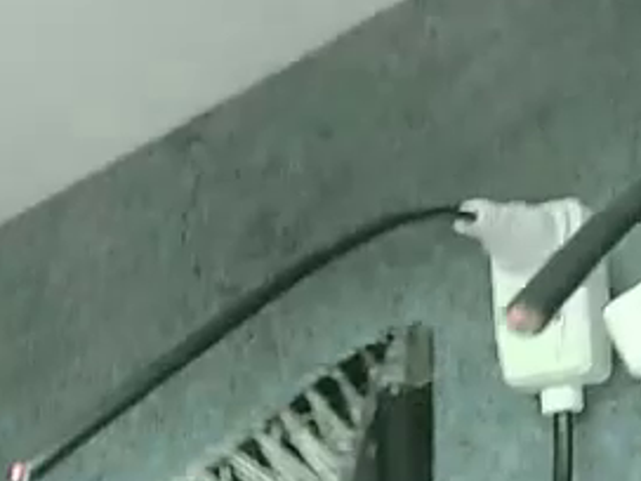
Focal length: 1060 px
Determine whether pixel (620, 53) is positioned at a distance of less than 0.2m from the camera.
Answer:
No
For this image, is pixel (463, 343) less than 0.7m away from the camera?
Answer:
Yes
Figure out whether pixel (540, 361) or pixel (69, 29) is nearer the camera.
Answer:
Pixel (540, 361)
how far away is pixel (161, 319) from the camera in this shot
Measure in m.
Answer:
0.403m
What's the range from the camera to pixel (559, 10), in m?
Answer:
0.331m
